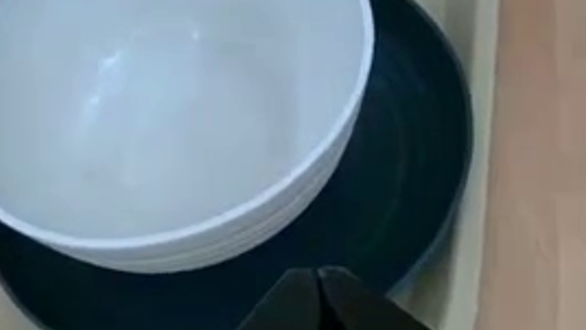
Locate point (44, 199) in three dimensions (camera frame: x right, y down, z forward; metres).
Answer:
(-0.090, 0.013, 0.248)

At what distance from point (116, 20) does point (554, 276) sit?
195 millimetres

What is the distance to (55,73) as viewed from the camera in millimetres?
275

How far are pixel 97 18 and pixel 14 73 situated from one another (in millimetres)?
42

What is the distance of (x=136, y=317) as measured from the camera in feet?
0.82

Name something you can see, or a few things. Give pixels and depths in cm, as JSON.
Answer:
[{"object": "bowl", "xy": [158, 88], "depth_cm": 29.2}]

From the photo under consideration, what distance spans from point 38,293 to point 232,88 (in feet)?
0.36

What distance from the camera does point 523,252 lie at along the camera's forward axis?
26.9cm

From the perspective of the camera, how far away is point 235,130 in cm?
28.3

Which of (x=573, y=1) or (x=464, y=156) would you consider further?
(x=573, y=1)

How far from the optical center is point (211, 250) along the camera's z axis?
214 millimetres

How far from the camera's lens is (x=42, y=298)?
25.2 centimetres

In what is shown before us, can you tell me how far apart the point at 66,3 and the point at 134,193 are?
81mm

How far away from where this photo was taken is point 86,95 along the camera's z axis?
0.928 feet

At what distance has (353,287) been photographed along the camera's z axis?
0.10 metres

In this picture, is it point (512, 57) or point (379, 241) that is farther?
point (512, 57)

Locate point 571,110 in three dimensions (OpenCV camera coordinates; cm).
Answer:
(11.3, -2.2, 30.1)

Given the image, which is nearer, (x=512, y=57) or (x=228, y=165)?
(x=228, y=165)
